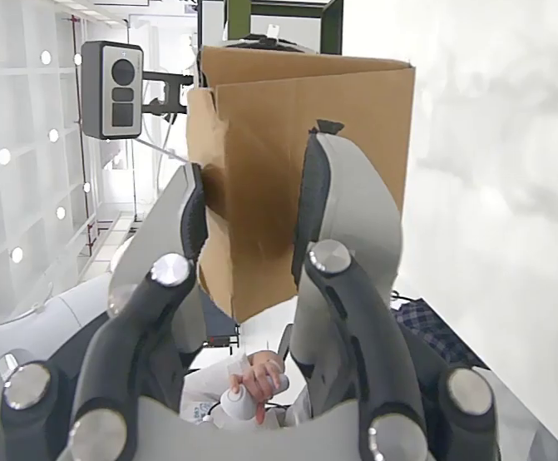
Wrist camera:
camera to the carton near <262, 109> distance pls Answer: around 0.12m
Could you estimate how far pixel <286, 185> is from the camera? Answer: around 0.13m
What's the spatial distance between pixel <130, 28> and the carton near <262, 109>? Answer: around 6.89m
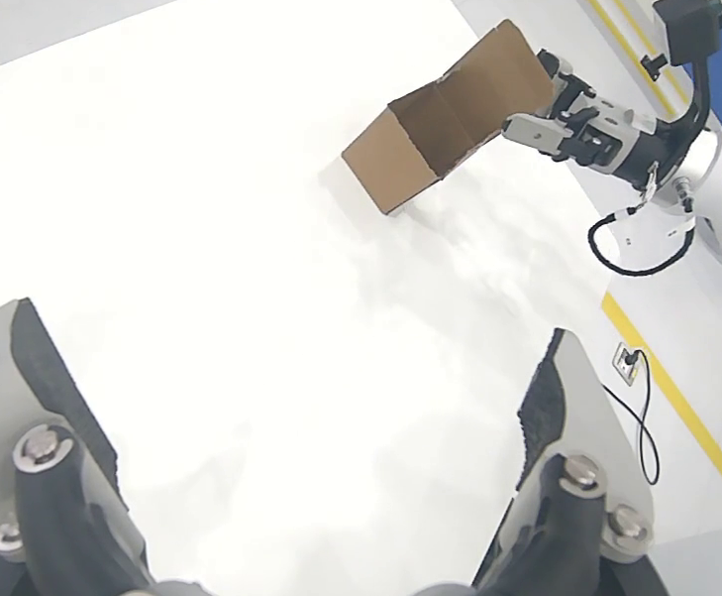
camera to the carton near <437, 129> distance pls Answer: around 0.50m
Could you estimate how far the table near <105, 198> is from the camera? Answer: around 0.35m
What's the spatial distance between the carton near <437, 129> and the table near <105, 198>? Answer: around 0.33m
